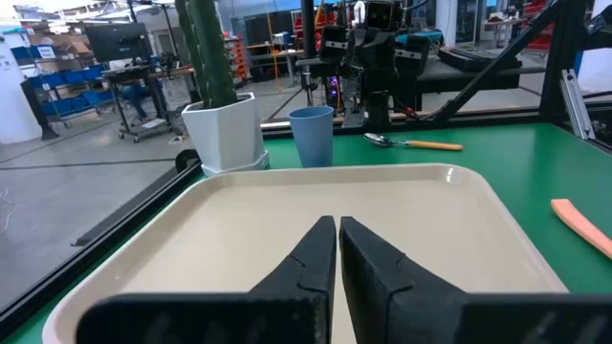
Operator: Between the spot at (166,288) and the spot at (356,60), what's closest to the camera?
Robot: spot at (166,288)
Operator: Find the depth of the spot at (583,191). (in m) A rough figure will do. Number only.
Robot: 0.50
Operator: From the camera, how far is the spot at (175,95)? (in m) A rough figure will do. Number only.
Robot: 5.28
